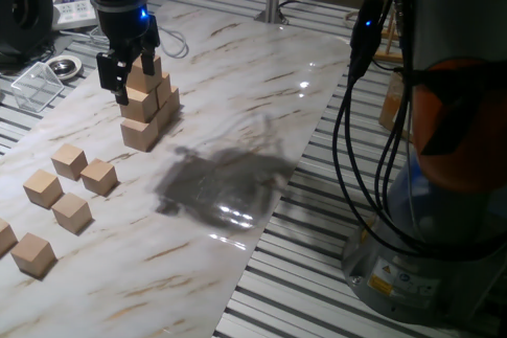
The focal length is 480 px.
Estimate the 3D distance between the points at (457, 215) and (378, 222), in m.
0.104
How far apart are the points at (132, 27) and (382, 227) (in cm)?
47.4
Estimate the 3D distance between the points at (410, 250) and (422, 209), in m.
0.061
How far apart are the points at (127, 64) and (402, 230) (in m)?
0.484
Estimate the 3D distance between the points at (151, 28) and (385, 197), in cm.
46.2
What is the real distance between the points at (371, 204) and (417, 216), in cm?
8.3
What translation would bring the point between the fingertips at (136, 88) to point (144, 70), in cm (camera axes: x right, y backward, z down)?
1.2, -2.2, -3.7
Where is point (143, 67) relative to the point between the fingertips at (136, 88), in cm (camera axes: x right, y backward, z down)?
1.1, -1.8, -4.1
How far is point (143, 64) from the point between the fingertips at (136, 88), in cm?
4.8
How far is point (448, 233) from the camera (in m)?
0.648
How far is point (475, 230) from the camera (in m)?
0.648
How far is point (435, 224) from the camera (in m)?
0.652
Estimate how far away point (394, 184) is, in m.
0.694
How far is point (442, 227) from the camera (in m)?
0.650
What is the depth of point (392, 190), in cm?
69.4
